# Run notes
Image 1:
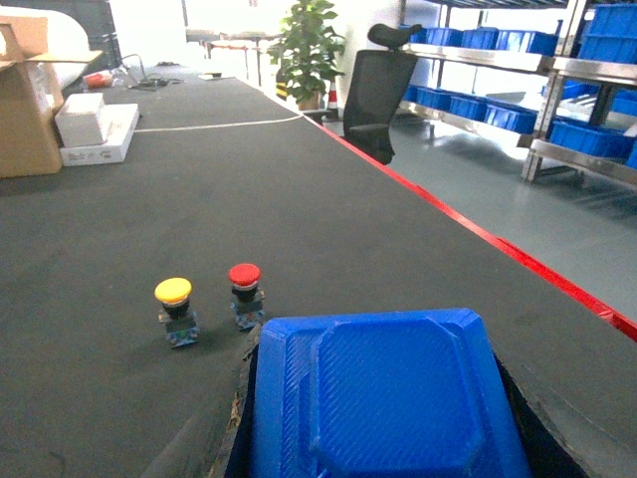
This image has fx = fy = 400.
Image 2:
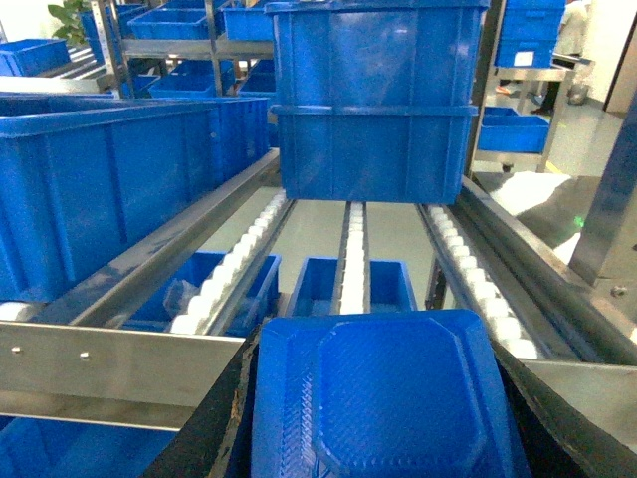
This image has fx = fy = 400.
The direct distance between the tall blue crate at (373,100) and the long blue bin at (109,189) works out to 43.4 cm.
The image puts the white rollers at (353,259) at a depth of 51.8 cm.
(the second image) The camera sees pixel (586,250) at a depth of 39.4 cm.
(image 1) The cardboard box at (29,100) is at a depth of 87.9 cm.
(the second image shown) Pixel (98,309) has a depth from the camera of 35.9 cm.
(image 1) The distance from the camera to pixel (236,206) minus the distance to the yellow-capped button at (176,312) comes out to 38.0 cm.
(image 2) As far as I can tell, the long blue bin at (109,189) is 46.1 cm from the camera.
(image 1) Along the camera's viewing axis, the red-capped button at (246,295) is 48.0 cm out.
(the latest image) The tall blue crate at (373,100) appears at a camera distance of 68.0 cm.
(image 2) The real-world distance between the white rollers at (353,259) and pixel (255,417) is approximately 44.4 cm.
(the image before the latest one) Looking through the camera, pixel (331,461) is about 6.3 cm away.
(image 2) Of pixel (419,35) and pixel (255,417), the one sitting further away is pixel (419,35).
